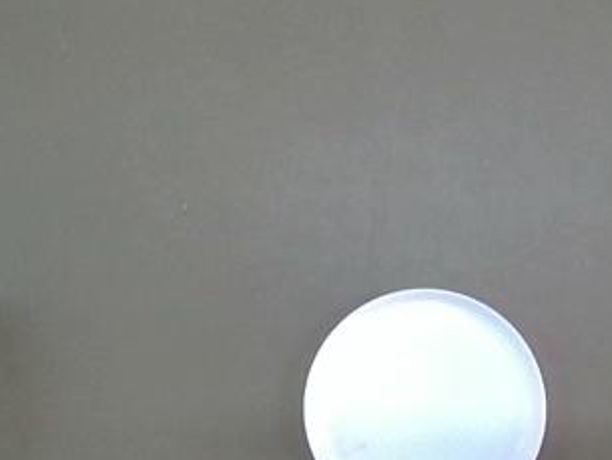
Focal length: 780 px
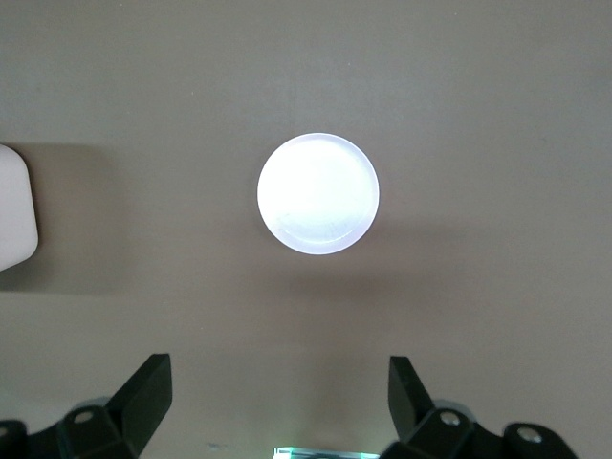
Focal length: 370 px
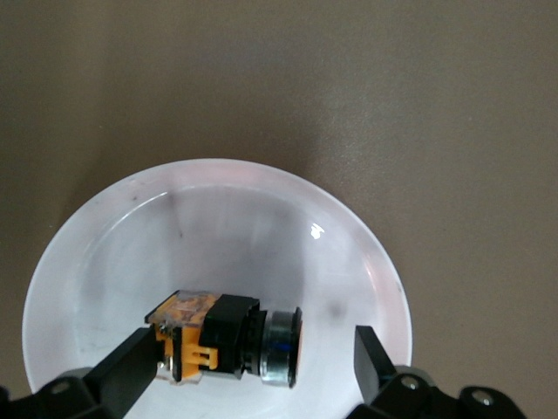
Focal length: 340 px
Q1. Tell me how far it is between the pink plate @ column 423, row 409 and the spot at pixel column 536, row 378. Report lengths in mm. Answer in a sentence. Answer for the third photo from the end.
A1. A string stretched from the pink plate @ column 423, row 409 to the spot at pixel column 536, row 378 would measure 91 mm.

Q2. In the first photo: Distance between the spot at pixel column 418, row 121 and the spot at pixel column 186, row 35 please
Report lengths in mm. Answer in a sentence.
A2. Going straight from the spot at pixel column 418, row 121 to the spot at pixel column 186, row 35 covers 200 mm.

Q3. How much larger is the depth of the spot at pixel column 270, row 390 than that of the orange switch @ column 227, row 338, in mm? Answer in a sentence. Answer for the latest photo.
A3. Along the optical axis, the spot at pixel column 270, row 390 is offset behind the orange switch @ column 227, row 338 by 39 mm.

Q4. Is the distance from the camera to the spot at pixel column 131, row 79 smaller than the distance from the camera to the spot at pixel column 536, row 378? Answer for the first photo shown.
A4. nope

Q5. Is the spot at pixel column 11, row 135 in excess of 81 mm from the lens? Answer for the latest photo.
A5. yep

